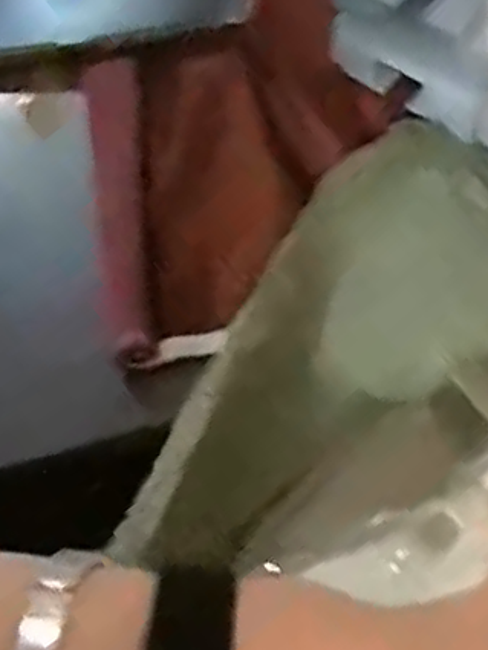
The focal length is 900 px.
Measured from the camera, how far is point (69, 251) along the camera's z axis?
1.530 ft

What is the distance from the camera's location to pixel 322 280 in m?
0.370

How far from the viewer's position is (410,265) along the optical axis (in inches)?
15.03

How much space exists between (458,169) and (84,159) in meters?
0.185

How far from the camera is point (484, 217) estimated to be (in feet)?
1.317

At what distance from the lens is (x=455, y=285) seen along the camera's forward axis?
0.384m

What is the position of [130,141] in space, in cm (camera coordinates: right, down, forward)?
(-5.7, -9.3, 45.5)

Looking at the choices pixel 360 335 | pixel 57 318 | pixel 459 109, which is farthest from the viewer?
pixel 57 318

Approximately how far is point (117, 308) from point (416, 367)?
0.581 feet

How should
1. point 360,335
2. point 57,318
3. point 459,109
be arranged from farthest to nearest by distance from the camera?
1. point 57,318
2. point 459,109
3. point 360,335

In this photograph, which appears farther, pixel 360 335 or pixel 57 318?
pixel 57 318

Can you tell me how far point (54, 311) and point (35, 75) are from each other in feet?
0.394

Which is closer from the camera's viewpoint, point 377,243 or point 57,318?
point 377,243

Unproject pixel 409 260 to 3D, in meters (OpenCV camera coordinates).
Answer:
(0.071, -0.028, 0.382)

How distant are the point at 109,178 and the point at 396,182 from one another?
152mm

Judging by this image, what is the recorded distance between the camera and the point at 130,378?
0.386 meters

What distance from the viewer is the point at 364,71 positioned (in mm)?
431

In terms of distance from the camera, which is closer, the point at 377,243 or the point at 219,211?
the point at 377,243

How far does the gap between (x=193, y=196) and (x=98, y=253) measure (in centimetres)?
5.7

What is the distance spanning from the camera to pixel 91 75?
0.446 meters

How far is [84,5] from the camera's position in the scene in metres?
0.484

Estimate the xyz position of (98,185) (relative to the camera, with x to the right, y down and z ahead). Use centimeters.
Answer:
(-7.4, -7.1, 46.0)
